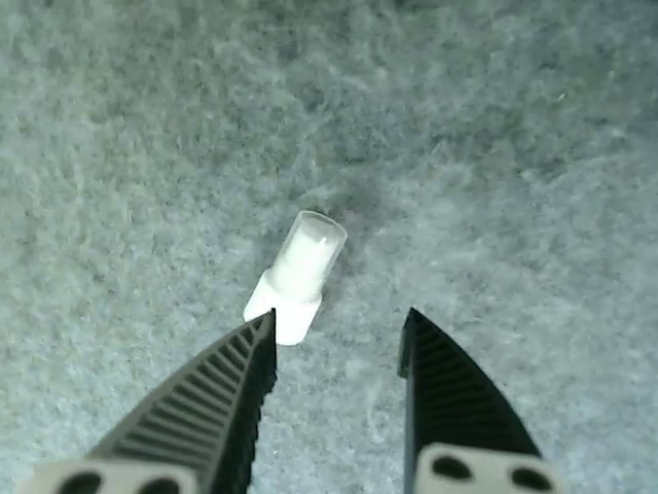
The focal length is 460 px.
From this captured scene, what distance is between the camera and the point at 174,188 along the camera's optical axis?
0.18 m

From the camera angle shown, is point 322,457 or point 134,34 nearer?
point 134,34

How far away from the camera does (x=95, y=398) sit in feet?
0.74

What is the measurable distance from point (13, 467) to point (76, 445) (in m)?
0.05

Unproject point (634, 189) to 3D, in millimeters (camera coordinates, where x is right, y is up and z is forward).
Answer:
(97, 19, 146)

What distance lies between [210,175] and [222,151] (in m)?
0.01

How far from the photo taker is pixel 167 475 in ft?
0.24

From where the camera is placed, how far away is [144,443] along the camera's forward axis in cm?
8.0

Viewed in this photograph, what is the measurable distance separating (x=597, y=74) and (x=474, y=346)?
0.10m

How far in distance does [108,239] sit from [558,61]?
6.89 inches

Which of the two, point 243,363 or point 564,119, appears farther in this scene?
point 564,119

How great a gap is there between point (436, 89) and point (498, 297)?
7.7 centimetres

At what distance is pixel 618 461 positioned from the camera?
191 mm

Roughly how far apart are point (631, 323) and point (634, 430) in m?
0.05

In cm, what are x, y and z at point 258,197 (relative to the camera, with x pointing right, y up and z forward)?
(-2.6, 2.0, 17.5)

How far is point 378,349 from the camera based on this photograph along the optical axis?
7.63 inches

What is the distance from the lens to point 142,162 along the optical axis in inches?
6.91

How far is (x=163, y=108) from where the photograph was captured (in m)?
0.17

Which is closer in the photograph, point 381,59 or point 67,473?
point 67,473

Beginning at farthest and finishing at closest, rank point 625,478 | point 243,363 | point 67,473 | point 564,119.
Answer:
point 625,478 → point 564,119 → point 243,363 → point 67,473

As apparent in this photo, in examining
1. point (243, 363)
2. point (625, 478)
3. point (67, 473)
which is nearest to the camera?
point (67, 473)

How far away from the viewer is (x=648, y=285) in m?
0.16

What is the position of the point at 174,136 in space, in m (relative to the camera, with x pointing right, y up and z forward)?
(-0.056, 0.041, 0.170)
